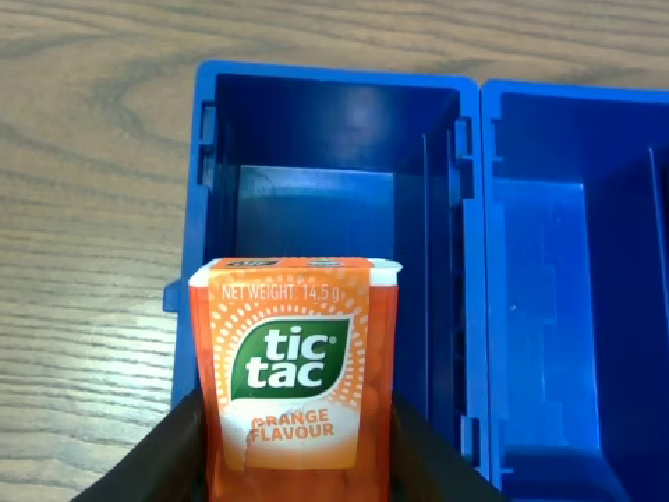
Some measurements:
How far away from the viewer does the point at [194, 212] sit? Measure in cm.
About 13.8 centimetres from the camera.
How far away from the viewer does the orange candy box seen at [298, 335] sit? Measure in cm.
About 7.6 centimetres from the camera.
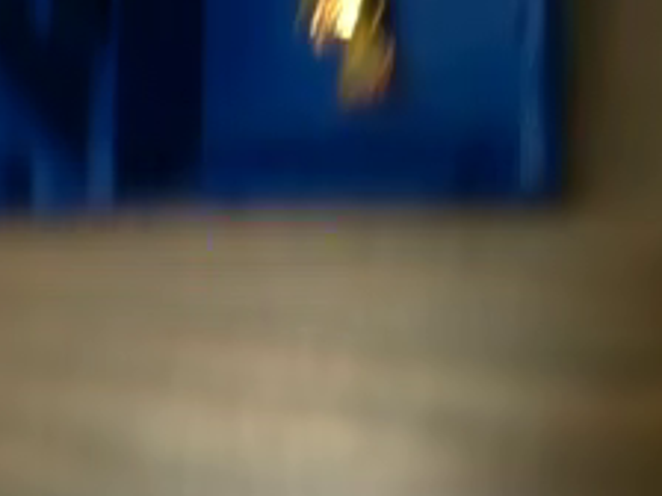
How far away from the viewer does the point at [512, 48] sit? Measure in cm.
About 22.5 centimetres from the camera.
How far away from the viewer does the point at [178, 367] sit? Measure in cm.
About 24.1 centimetres from the camera.
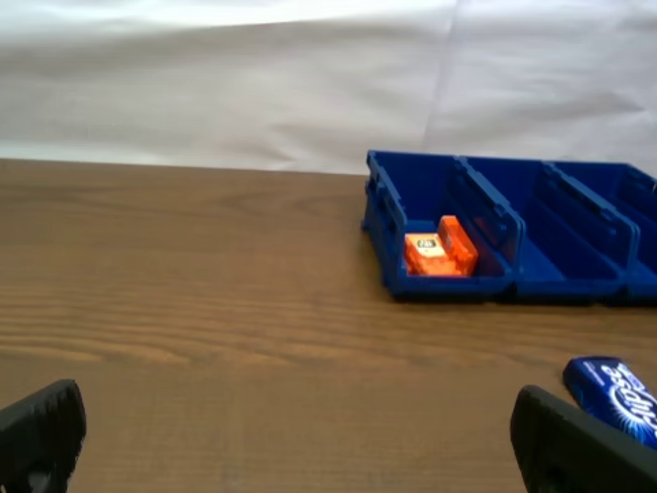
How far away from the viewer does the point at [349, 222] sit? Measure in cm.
About 50.5 centimetres from the camera.
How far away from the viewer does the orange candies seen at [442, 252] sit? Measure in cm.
About 40.5 centimetres from the camera.
